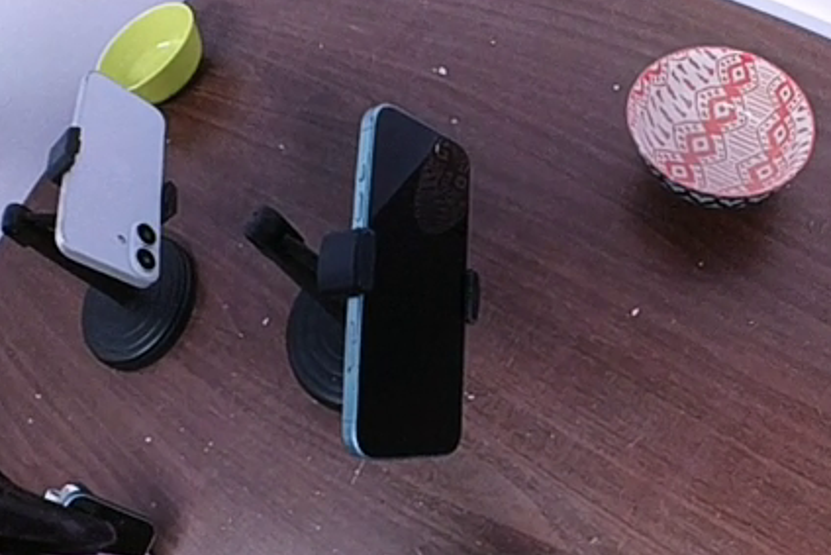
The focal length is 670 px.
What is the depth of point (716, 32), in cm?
46.3
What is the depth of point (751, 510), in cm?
35.1
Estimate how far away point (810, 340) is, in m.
0.375
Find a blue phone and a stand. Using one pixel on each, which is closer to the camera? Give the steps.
Blue phone: pixel (406, 326), depth ≈ 27.1 cm
Stand: pixel (132, 326), depth ≈ 45.7 cm
Compare the depths: 27.1 < 45.7
Closer to the camera: blue phone
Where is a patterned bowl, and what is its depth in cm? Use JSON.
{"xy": [720, 120], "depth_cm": 42.0}
